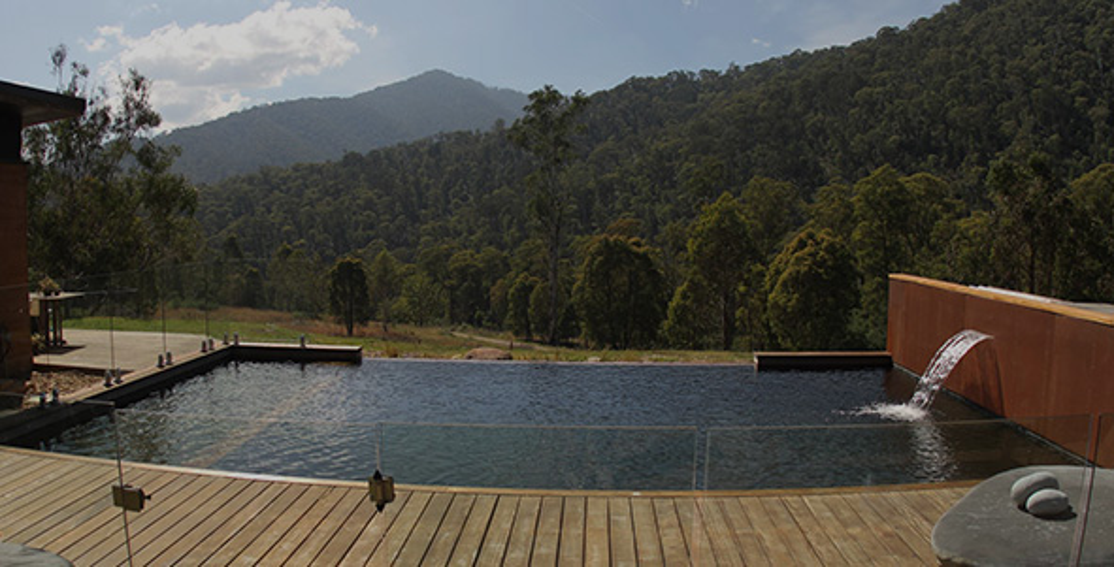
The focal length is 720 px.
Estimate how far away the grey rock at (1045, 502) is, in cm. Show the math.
Edges: (1024, 504), (1070, 505)
True size: about 21.2 cm
Apparent size = sqrt((1070 - 1024)^2 + (505 - 504)^2) = 46 px
Distance from the camera = focal length * true size / apparent size = 720 * 21.2 / 46 = 331.8 cm
